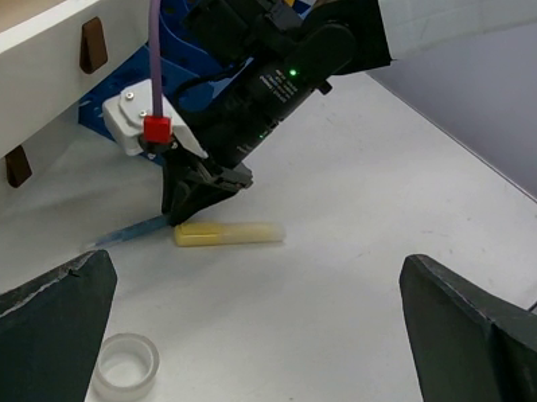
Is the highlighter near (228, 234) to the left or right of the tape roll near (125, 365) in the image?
right

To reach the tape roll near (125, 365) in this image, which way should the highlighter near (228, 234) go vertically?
down

